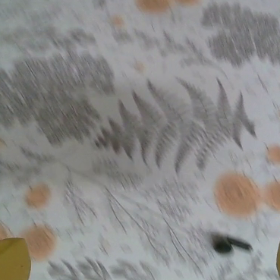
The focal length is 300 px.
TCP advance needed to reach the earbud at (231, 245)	0.113 meters
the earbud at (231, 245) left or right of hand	Right
